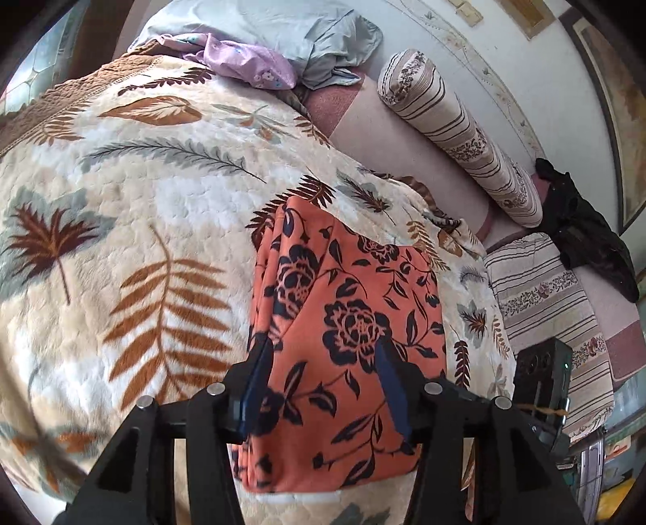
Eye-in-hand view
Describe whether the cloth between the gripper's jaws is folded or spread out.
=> It is folded into a rough rectangle.
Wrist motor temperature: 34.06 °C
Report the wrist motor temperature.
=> 34.06 °C
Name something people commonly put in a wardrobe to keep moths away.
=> Cedar blocks
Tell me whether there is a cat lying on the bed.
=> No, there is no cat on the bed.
If you stretched a string from the orange floral garment seen at (x=347, y=343) straight to the point at (x=394, y=242), how long would it be? Answer in m. Just the number.
=> 0.289
Nearer to camera: the orange floral garment seen at (x=347, y=343), or the point at (x=356, y=217)?
=> orange floral garment seen at (x=347, y=343)
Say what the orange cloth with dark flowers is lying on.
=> A cream leaf-patterned bedspread
